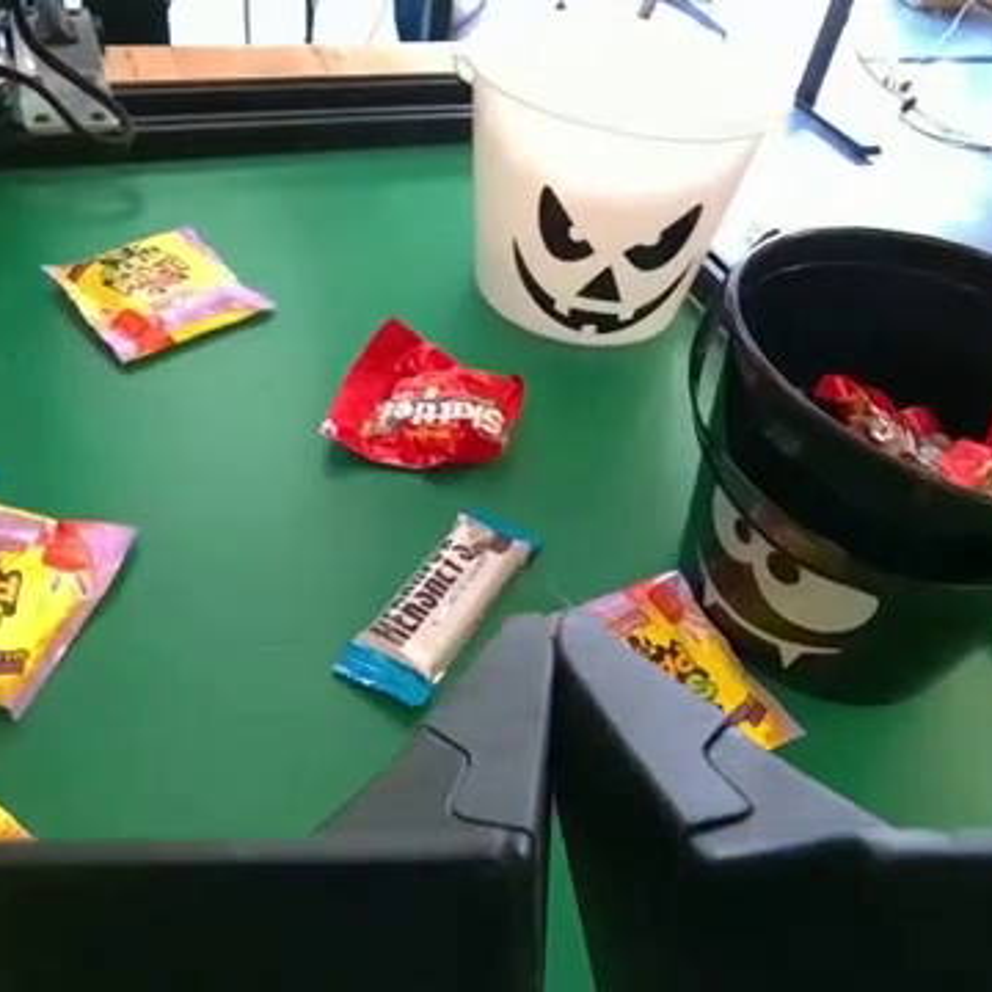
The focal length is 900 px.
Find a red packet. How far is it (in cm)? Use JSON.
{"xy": [422, 411], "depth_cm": 37.9}
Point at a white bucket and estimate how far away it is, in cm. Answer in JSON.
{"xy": [637, 152], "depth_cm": 36.8}
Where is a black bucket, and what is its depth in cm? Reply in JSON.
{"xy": [858, 588], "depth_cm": 26.4}
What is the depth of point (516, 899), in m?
0.037
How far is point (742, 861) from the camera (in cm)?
5.3
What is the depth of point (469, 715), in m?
0.077
